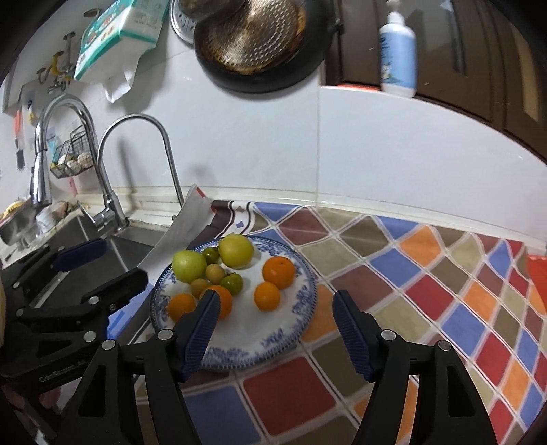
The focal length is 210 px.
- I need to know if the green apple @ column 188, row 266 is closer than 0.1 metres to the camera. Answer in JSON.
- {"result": false}
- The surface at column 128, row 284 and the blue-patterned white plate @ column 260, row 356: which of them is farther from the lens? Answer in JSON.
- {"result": "blue-patterned white plate @ column 260, row 356"}
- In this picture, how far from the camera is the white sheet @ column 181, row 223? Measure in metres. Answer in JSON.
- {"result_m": 0.336}
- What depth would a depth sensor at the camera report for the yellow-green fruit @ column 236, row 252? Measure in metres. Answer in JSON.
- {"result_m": 0.277}
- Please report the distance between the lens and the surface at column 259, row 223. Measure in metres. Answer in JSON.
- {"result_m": 0.394}
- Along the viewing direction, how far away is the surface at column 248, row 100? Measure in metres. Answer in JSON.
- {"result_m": 0.298}
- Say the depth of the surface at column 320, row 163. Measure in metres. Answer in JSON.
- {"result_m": 0.332}
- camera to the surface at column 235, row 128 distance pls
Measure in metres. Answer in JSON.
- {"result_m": 0.335}
